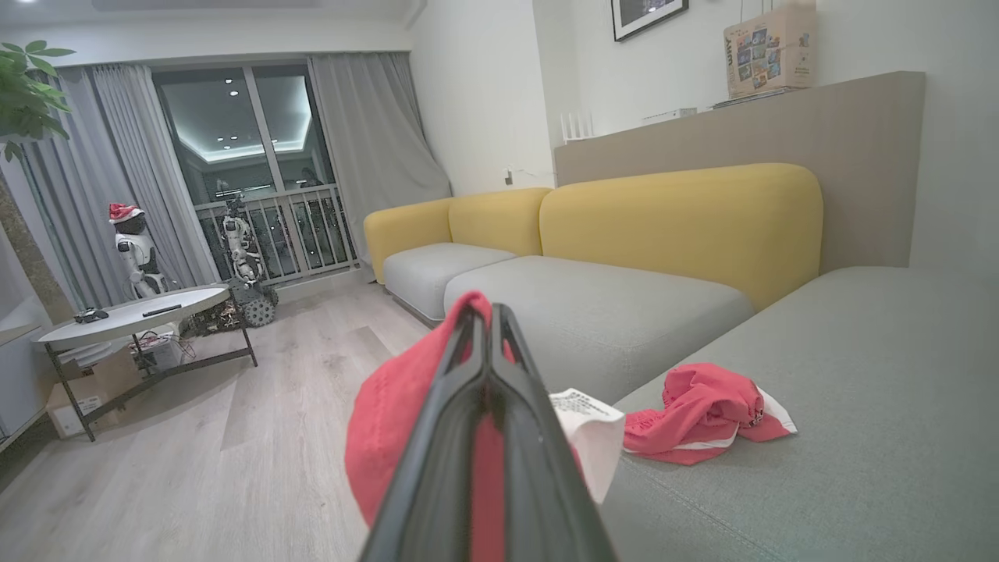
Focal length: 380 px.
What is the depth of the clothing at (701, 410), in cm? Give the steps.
Actual size ≈ 12.7 cm
Endpoints: (688, 365), (715, 456)
Size in pixels = √((715 - 688)² + (456 - 365)²) = 95 px
Depth = focal length · actual size / size in pixels = 380 · 12.7 / 95 = 50.8 cm
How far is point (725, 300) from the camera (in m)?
1.054
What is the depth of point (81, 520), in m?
1.071
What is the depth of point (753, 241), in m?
1.106
